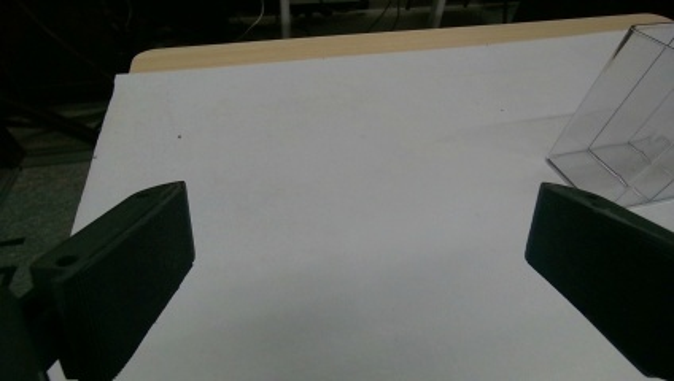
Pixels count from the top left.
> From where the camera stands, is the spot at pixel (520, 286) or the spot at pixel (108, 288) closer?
The spot at pixel (108, 288), by the look of it.
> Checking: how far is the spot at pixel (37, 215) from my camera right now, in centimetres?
100.0 centimetres from the camera.
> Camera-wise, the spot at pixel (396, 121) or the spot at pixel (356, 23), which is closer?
Pretty sure it's the spot at pixel (396, 121).
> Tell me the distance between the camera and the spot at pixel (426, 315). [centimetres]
Depth: 18.4 centimetres.
